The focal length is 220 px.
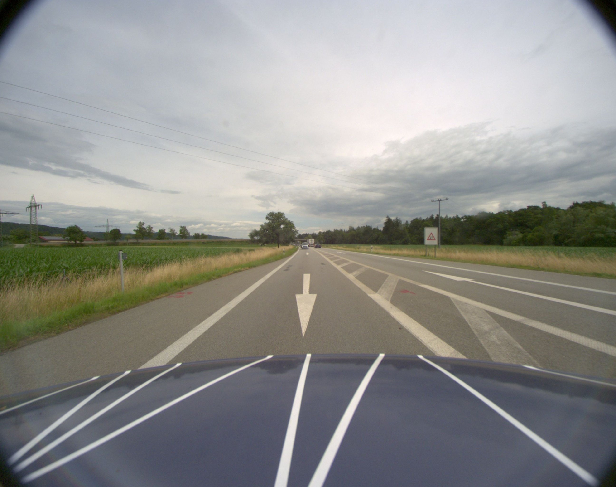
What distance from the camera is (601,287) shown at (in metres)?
6.47

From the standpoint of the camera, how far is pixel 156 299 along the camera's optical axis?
669 centimetres

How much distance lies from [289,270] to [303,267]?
168 centimetres

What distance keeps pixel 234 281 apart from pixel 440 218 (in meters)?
49.9

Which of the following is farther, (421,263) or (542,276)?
(421,263)

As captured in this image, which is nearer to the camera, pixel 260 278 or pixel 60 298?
pixel 60 298

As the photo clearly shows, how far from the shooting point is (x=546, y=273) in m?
9.13

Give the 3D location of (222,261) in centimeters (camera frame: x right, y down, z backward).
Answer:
(-772, 136, -1925)

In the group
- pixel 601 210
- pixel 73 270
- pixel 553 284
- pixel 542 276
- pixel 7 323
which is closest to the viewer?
pixel 7 323

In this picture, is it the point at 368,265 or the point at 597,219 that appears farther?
the point at 597,219

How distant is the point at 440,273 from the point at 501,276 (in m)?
2.13

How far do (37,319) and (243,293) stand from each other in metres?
5.81

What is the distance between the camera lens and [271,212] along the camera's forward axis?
6735 cm

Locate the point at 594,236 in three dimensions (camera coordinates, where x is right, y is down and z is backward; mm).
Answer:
(99187, -3406, -75114)

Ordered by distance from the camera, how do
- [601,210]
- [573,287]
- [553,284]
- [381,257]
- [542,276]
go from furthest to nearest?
[601,210] > [381,257] > [542,276] > [553,284] > [573,287]

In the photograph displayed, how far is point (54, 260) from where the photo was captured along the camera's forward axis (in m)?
18.2

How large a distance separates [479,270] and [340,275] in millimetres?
6781

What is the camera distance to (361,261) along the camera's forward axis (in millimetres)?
16732

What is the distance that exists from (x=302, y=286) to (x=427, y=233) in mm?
16508

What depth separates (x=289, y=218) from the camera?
221 feet

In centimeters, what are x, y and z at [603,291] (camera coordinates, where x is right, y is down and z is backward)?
(822, 126, -604)

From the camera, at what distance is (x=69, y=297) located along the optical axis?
7092mm

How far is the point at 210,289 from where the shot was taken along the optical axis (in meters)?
8.17
